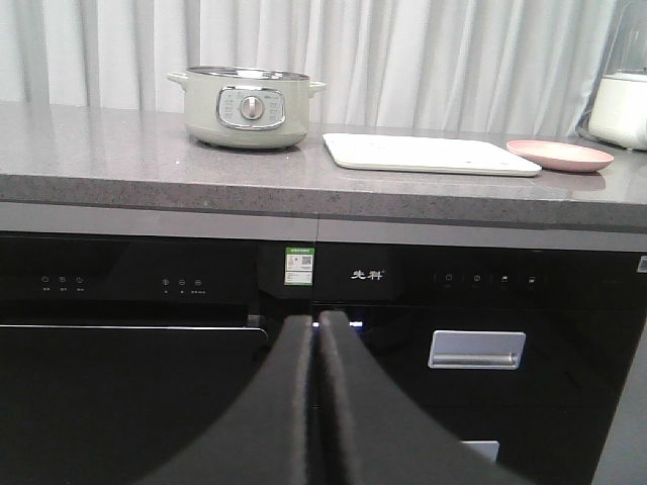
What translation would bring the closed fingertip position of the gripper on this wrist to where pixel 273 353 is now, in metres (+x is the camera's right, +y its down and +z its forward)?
(-0.007, -0.005, -0.027)

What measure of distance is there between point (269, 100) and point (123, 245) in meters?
0.344

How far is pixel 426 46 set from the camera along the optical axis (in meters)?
1.289

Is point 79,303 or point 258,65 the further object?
point 258,65

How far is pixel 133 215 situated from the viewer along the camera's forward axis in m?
0.729

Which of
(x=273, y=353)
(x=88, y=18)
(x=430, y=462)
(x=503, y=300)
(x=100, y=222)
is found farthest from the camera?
(x=88, y=18)

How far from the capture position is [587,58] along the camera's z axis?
1.329 metres

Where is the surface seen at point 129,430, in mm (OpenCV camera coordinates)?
(-307, 355, 852)

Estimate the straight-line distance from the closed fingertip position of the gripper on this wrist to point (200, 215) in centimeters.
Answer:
63.8

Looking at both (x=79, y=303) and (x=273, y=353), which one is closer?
(x=273, y=353)

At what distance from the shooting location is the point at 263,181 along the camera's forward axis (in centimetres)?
74.7

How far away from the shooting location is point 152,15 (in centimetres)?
123.0

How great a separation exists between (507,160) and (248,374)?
24.66 inches

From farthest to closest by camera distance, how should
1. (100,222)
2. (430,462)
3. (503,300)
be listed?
(503,300)
(100,222)
(430,462)

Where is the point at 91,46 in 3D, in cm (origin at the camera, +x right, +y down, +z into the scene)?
(-54.7, -43.4, 125.1)

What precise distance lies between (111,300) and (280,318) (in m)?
0.262

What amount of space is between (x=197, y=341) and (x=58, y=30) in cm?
89.2

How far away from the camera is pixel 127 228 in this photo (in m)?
0.735

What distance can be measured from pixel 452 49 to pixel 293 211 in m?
0.805

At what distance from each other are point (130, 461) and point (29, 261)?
1.312 ft

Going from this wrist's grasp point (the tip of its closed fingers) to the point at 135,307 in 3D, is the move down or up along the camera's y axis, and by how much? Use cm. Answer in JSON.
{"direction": "down", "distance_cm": 10.4}

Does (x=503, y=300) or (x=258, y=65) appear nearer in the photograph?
(x=503, y=300)

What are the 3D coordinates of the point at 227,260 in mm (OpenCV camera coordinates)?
(-129, 60, 768)

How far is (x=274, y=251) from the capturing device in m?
0.771

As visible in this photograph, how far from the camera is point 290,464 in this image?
6.1 centimetres

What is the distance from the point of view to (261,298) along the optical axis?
796mm

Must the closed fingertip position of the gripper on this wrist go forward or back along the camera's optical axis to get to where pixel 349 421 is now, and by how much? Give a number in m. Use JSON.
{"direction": "back", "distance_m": 0.047}
